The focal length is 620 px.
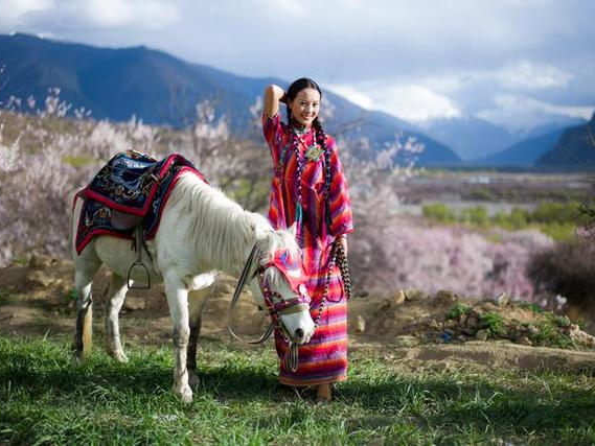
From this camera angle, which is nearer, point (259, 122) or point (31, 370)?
point (31, 370)

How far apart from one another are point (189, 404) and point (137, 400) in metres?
0.32

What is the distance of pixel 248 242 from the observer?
378 cm

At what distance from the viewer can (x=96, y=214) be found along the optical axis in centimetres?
470

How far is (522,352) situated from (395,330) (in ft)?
5.24

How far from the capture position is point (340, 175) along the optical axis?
4150 millimetres

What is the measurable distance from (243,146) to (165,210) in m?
12.2

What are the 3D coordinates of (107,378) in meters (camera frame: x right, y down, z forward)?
(-1.32, 1.08, 4.30)

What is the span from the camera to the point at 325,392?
4185 mm

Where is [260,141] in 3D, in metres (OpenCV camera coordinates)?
(-0.99, -2.20, 16.79)

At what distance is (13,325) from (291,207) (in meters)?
4.35

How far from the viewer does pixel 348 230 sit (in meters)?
4.14

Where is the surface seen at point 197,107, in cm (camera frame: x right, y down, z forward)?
(-251, -290, 1552)

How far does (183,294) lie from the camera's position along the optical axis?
4078mm

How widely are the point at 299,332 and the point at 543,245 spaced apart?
16173mm

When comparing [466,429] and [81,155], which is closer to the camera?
[466,429]

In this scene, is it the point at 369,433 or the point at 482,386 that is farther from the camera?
the point at 482,386

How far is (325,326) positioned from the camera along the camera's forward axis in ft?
13.7

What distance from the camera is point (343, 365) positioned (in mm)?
4225

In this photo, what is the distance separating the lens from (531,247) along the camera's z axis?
19419 mm

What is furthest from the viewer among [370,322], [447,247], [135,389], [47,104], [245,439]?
[447,247]

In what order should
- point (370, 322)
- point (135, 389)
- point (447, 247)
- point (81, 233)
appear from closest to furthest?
point (135, 389) → point (81, 233) → point (370, 322) → point (447, 247)

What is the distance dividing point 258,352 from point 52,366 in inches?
76.9
